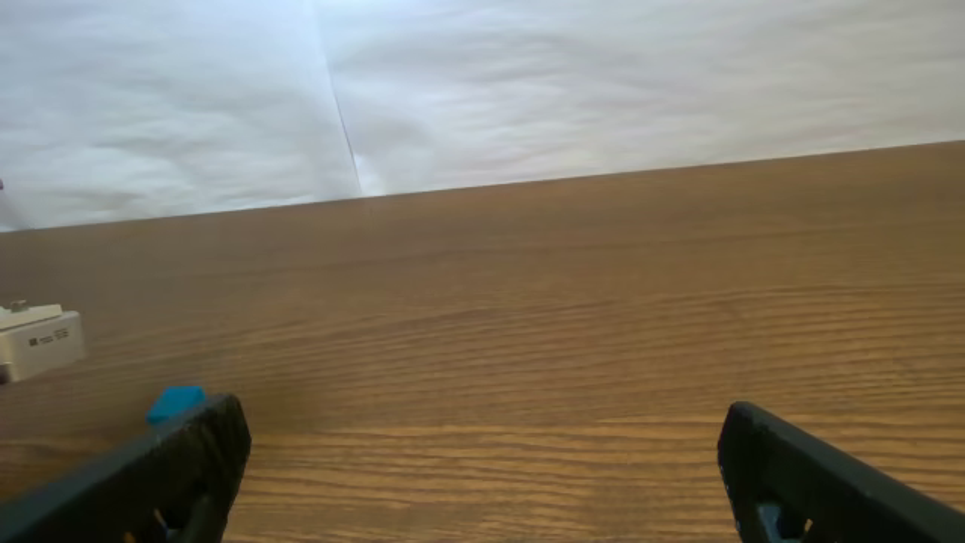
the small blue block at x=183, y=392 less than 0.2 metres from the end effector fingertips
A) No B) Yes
A

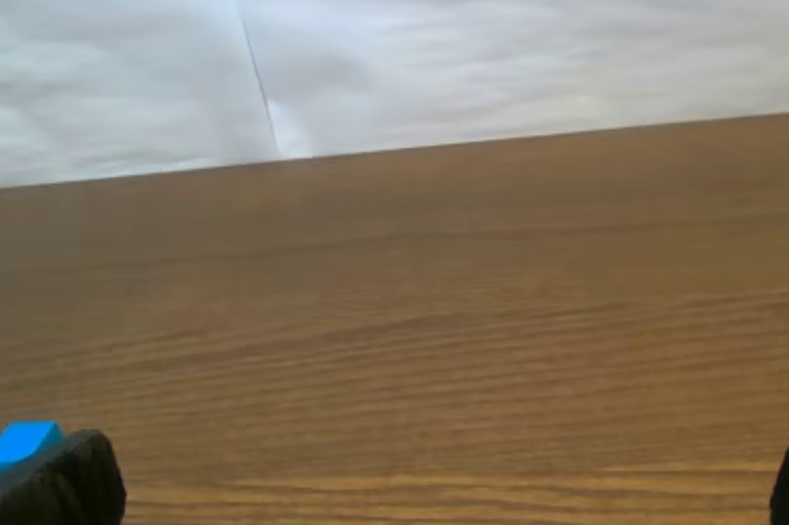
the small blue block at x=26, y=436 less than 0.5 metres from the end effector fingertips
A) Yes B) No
A

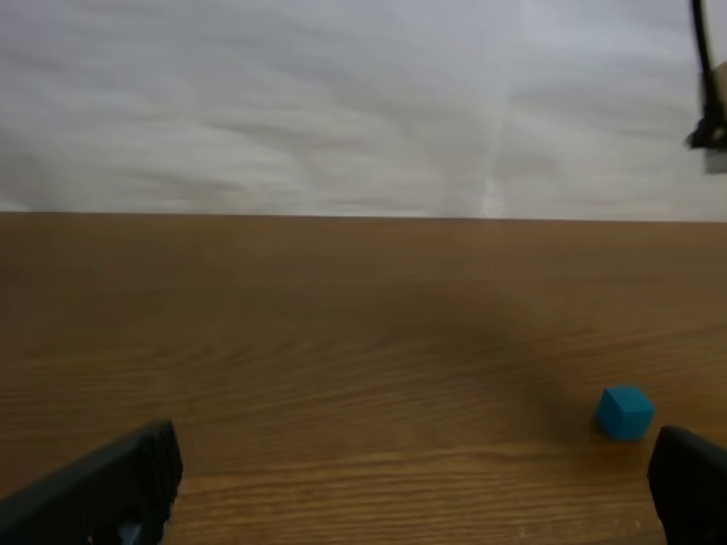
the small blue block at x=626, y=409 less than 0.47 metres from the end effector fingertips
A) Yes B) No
A

